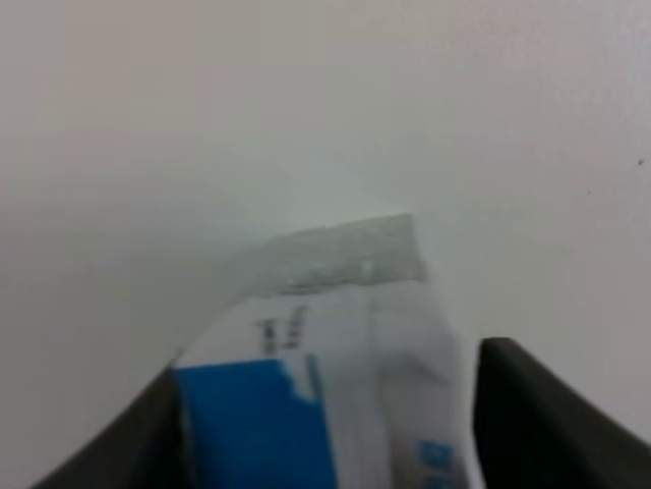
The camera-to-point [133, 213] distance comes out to 0.184 m.
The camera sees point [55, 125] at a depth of 0.180 m.
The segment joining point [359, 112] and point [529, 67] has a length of 0.047 m.
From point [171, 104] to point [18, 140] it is 0.046 m.
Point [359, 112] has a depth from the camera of 0.175 m.
